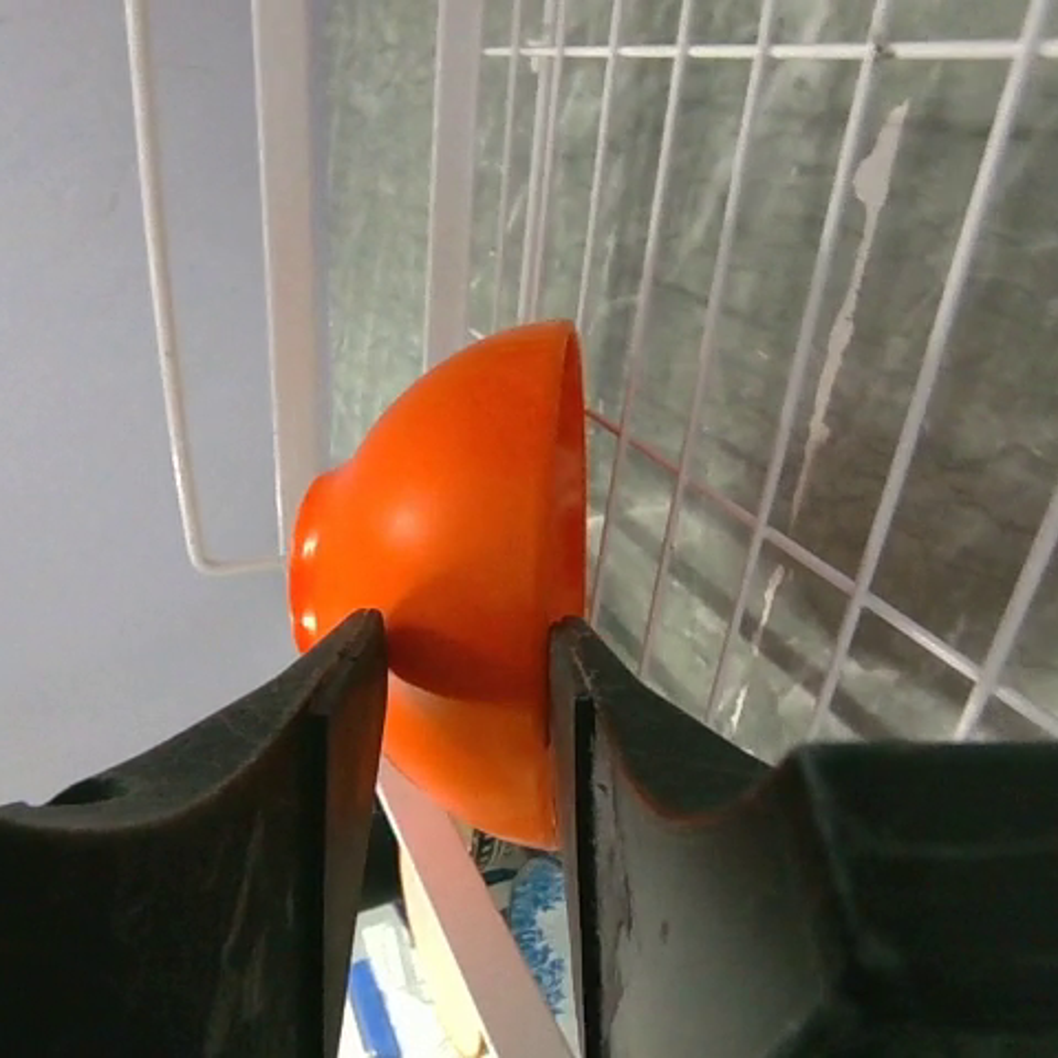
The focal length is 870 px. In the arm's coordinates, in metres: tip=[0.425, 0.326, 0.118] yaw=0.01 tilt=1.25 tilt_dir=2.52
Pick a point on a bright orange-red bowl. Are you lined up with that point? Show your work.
Bright orange-red bowl: pixel (448, 527)
Where the gripper would land if lowered vertically: (483, 620)
Error right in the image ≈ -0.003 m
Error up in the image ≈ 0.016 m
Image right, in the arm's axes = (cos(yaw), sin(yaw)) = (cos(0.01), sin(0.01)) = (1.000, 0.010)
Image up, in the arm's axes = (-sin(yaw), cos(yaw)) = (-0.010, 1.000)
Move = error right × image right + error up × image up = -0.003 × (1.000, 0.010) + 0.016 × (-0.010, 1.000) = (-0.003, 0.016) m
Goal = tip + move = (0.425, 0.326) + (-0.003, 0.016) = (0.422, 0.342) m
Length of the move = √((-0.003)² + 0.016²) = 0.016 m
Lined up (within 0.02 m)? 0.016 < 0.02, so yes
